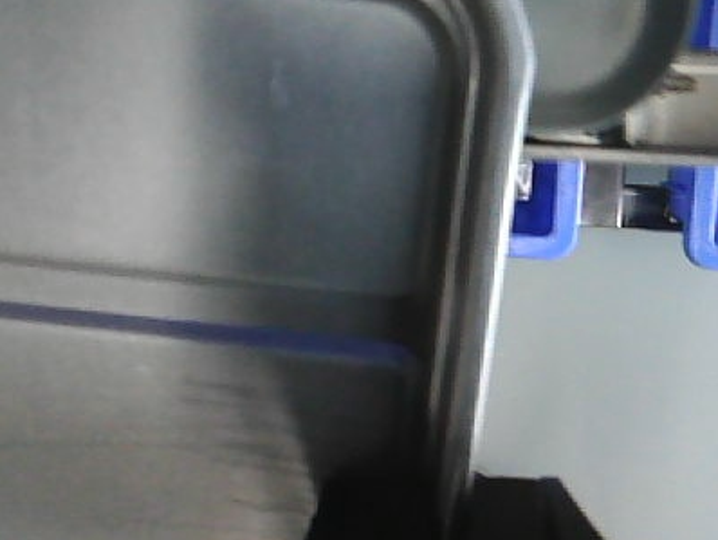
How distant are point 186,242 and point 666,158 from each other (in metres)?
0.177

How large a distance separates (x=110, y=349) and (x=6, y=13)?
0.155 ft

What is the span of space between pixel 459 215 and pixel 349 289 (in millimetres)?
20

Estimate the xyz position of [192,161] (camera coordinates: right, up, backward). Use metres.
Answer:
(-0.023, 0.015, -0.126)

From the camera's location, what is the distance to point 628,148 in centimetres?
25.8

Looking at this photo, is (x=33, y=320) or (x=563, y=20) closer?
(x=33, y=320)

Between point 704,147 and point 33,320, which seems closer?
point 33,320

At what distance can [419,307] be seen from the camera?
12.5 centimetres

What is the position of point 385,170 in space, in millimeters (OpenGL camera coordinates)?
(4, 14, -123)

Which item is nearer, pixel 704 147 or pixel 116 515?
pixel 116 515

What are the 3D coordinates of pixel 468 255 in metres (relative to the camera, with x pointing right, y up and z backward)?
(0.014, 0.002, -0.115)

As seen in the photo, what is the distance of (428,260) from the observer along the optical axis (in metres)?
0.124

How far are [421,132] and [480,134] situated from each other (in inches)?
0.41

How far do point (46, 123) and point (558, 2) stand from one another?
0.505 ft

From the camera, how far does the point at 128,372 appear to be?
133 mm

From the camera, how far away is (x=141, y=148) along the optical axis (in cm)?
12.6

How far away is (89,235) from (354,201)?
0.038 meters

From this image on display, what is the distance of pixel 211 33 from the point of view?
122mm

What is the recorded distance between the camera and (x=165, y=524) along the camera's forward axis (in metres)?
0.138

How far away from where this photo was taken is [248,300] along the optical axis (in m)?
0.128

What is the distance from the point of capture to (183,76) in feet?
0.405
